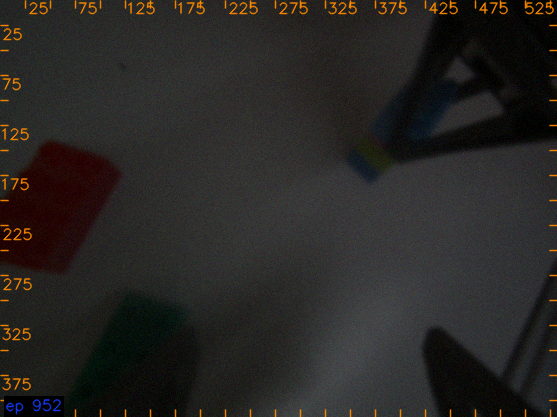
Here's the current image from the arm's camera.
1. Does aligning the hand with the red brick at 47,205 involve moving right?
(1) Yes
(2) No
2
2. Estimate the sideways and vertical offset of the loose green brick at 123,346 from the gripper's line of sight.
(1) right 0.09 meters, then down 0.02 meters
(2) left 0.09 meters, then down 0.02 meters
2
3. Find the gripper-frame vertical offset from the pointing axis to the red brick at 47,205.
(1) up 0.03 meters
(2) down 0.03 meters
1
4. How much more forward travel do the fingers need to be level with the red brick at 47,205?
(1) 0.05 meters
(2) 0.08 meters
1
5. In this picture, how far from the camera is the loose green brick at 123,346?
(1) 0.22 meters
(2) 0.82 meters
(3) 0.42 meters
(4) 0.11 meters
4
